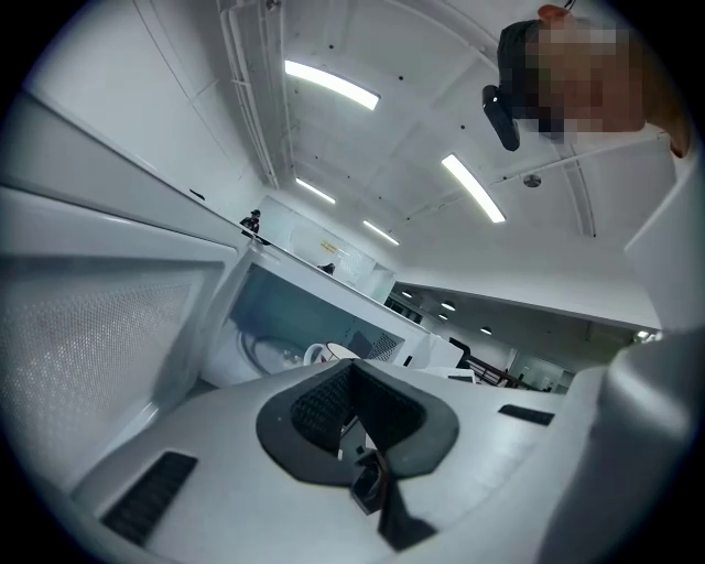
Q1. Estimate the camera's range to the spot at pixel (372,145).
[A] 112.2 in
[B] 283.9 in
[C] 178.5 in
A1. A

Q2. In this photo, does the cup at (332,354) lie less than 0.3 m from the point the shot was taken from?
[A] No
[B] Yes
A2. B

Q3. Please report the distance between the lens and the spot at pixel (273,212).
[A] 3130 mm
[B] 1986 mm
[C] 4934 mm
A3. C

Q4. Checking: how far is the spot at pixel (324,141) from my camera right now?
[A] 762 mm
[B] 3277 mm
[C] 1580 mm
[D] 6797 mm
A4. B

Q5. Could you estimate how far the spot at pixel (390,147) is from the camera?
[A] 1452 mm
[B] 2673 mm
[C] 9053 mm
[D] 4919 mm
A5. B

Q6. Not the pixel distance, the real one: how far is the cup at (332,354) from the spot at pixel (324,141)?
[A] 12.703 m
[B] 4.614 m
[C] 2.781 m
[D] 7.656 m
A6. B

